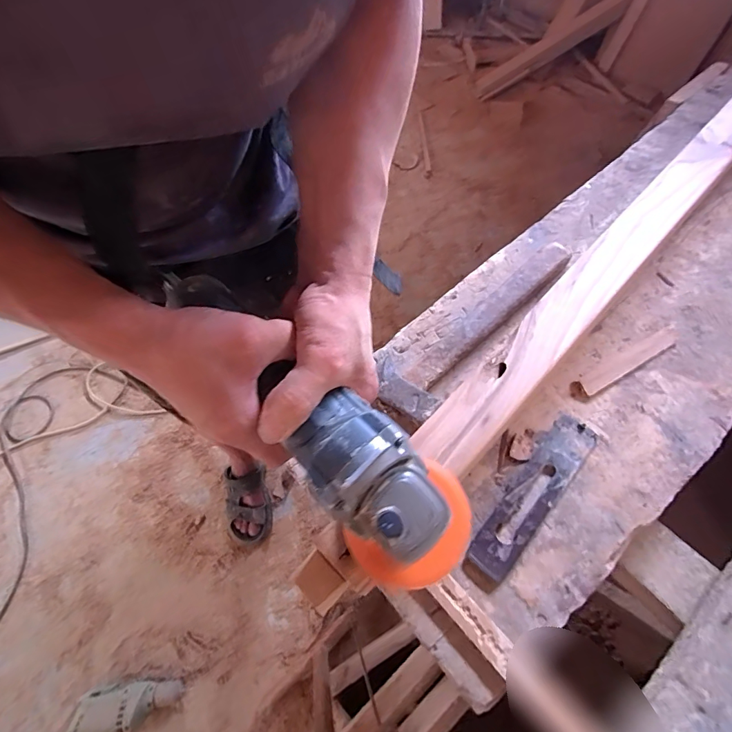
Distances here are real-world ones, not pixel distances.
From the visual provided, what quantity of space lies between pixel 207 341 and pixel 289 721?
958 mm

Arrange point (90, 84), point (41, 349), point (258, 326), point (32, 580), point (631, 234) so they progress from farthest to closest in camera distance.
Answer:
1. point (41, 349)
2. point (32, 580)
3. point (631, 234)
4. point (258, 326)
5. point (90, 84)

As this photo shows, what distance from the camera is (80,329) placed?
0.801 ft

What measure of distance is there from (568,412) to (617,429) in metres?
0.048

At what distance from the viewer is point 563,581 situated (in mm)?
358

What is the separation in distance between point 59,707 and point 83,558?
0.983 ft

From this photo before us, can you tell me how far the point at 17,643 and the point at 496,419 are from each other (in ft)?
4.124

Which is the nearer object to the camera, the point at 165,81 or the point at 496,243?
the point at 165,81

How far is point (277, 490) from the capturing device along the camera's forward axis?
1.087m

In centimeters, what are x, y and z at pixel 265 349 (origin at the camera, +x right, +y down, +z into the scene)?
(-6.3, -1.1, 26.3)

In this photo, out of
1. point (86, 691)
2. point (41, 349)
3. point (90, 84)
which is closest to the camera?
point (90, 84)

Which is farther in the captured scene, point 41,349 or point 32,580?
point 41,349

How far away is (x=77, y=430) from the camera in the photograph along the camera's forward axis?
122.2 cm

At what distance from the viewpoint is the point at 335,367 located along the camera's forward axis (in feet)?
0.861

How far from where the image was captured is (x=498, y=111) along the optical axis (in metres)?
1.830

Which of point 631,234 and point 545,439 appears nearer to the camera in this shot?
point 545,439

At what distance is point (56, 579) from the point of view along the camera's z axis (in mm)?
1048

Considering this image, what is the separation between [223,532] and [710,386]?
40.51 inches

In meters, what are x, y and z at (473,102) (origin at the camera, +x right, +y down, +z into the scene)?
(0.485, -1.189, 1.904)

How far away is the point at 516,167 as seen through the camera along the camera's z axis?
165.0 centimetres

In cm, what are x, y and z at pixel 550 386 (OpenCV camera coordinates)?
(19.5, 2.2, 44.7)

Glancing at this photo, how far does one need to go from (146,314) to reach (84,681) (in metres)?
1.103

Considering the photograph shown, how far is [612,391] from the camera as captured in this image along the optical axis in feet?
1.433
